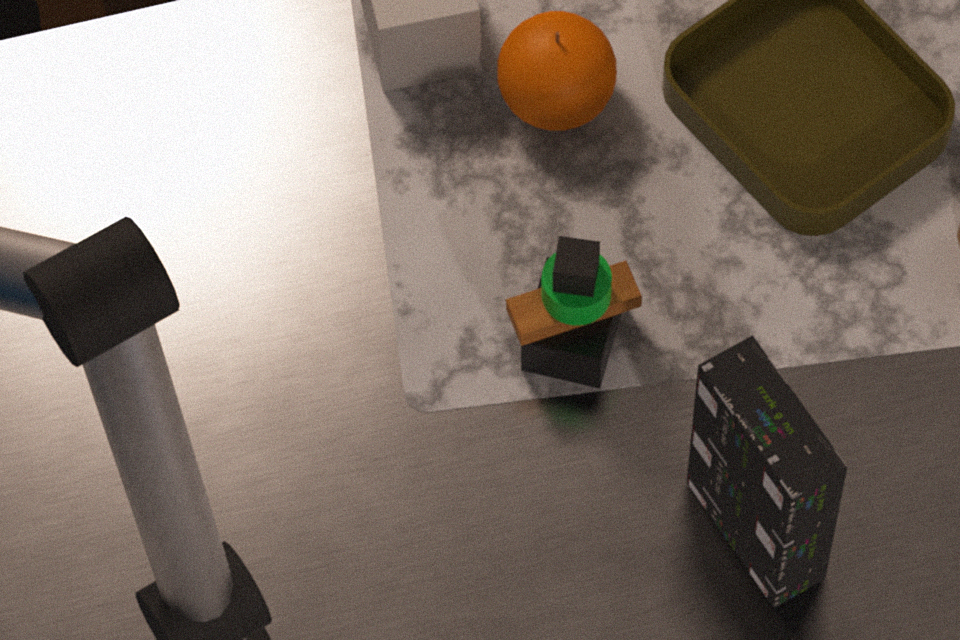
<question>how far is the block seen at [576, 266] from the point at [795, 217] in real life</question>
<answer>Around 0.19 m.</answer>
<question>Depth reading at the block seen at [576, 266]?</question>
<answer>Around 2.13 m.</answer>
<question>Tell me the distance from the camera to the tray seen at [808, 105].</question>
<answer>Around 2.30 m.</answer>
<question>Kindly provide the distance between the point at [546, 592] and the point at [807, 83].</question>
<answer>Around 0.41 m.</answer>
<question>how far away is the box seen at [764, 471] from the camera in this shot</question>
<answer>Around 2.01 m.</answer>
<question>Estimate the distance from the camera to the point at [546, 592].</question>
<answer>Around 2.14 m.</answer>
